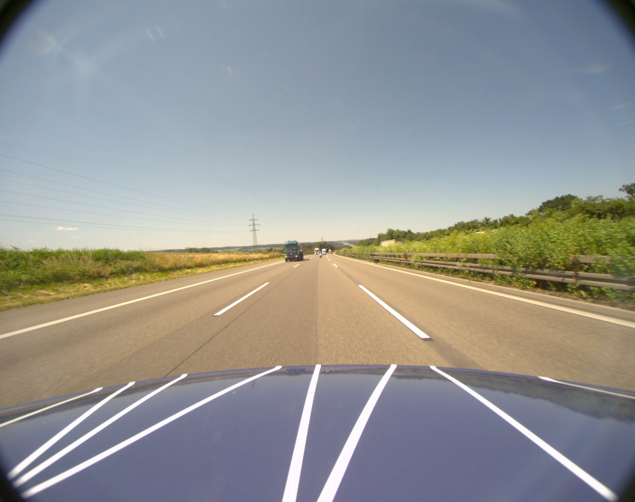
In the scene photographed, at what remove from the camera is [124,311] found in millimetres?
7202

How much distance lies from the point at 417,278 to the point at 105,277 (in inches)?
749

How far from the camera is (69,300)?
9370mm

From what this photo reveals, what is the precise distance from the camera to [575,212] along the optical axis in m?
28.9

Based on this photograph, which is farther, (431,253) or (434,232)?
(434,232)

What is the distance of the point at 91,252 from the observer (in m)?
16.1

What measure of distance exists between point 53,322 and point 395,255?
1967 centimetres

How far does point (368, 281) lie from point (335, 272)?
4.99 metres

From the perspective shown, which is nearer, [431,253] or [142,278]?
[431,253]

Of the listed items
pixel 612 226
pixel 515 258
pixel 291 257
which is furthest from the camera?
pixel 291 257

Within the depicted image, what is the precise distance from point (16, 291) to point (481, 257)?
2039 cm

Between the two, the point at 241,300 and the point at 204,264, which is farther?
the point at 204,264

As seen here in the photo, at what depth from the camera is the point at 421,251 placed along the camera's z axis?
50.3ft

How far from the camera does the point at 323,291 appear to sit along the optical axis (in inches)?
363

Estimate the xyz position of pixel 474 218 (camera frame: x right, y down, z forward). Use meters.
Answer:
(33.32, -7.45, 47.68)

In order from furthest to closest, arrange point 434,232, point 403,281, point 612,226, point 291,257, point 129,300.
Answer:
point 434,232, point 291,257, point 403,281, point 129,300, point 612,226

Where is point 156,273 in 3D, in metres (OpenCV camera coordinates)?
(-13.39, 1.61, 18.38)

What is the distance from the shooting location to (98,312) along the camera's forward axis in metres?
7.16

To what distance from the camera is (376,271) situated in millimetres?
16785

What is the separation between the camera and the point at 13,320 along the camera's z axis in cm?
659

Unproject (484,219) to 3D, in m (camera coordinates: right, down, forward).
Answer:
(34.97, -7.18, 47.03)

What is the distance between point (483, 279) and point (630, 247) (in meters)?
4.56

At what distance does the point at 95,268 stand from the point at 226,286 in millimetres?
9662
